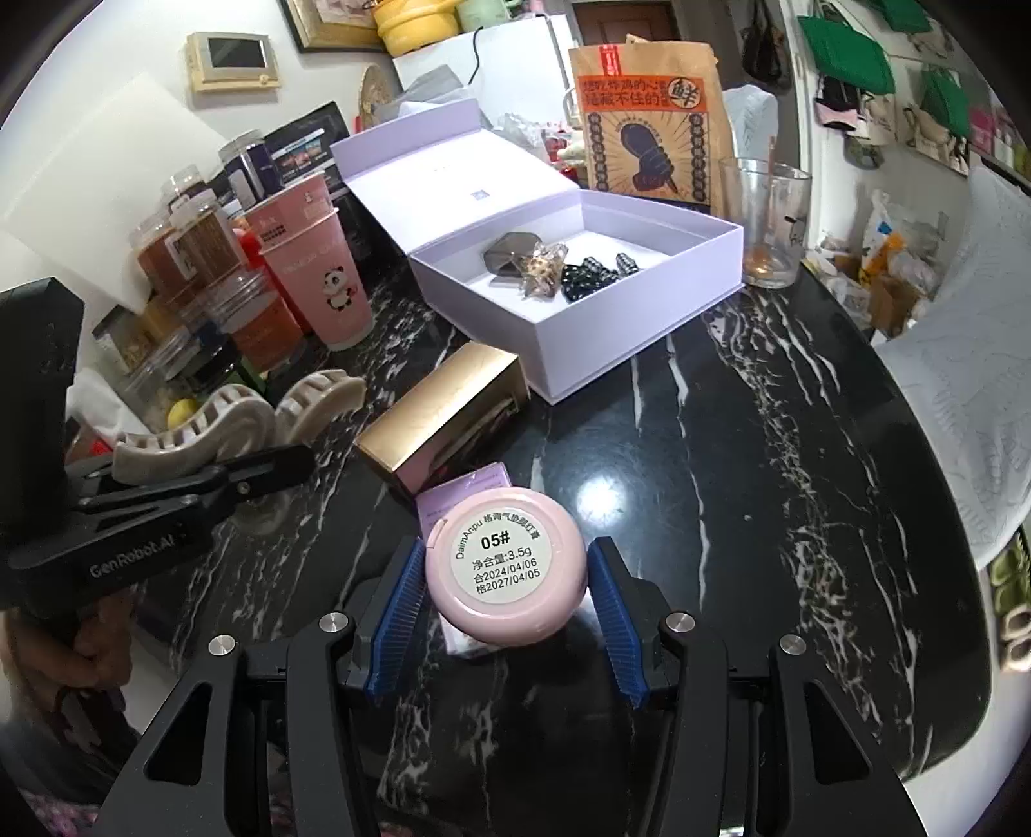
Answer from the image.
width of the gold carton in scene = 2.0 inches.
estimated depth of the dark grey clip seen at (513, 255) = 13.4 inches.
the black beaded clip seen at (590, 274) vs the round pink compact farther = The black beaded clip.
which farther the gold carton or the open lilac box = The open lilac box.
